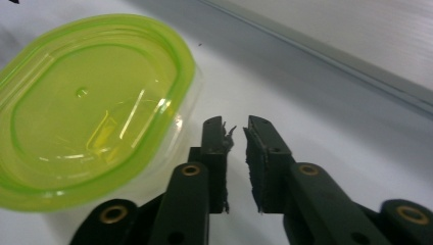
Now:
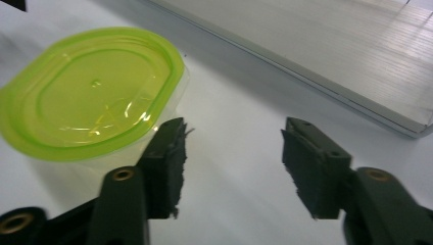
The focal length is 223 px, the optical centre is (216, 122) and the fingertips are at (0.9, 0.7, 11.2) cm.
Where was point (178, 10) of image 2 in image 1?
out of view
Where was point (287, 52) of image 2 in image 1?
[330, 37]
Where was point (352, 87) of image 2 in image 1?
[419, 79]
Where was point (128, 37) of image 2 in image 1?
[123, 27]
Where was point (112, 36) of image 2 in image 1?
[104, 27]
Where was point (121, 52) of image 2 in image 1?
[115, 48]
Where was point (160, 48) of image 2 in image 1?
[163, 40]
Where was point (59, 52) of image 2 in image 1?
[41, 51]
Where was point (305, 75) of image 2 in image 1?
[355, 66]
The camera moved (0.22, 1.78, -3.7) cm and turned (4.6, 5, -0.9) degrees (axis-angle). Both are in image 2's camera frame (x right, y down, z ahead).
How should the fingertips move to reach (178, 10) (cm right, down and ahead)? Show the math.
Match in image 1: out of view, so can't triangulate
Depth ≈ 26.1 cm
Right of the camera = (x - centre x) * depth / focal length = (178 - 216) * 26.1 / 223 = -4.4 cm
Down from the camera = (y - centre y) * depth / focal length = (10 - 122) * 26.1 / 223 = -13.1 cm
From the fingertips = (right, down, depth) - fingertips = (-4.4, -13.1, 26.1) - (0.9, 0.7, 11.2) = (-5.3, -13.8, 14.9) cm
If I closed now, would that point be between the fingertips? no
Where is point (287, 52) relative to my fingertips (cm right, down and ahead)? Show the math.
Match in image 1: (330, 37)
Lens distortion: small
Without the rotation = (330, 37) rotated by (-4.6, -5, 0.9) degrees = (305, 61)
Shift in x = 305 - 287 = 18 px
Pixels from centre = 305 - 216 = 89 px
Depth = (focal length * move right - pixels from centre * move ahead) / shift = (223 * 0.22 - 89 * (-3.7)) / 18 = (49.06 - (-329.3)) / 18 = 378.36 / 18 = 21.0 cm
Right of the camera = (x - centre x) * depth / focal length = (287 - 216) * 21.0 / 223 = 6.7 cm
Down from the camera = (y - centre y) * depth / focal length = (52 - 122) * 21.0 / 223 = -6.6 cm
From the fingertips = (right, down, depth) - fingertips = (6.7, -6.6, 21.0) - (0.9, 0.7, 11.2) = (5.8, -7.3, 9.8) cm
If I closed now, would that point be between the fingertips? no
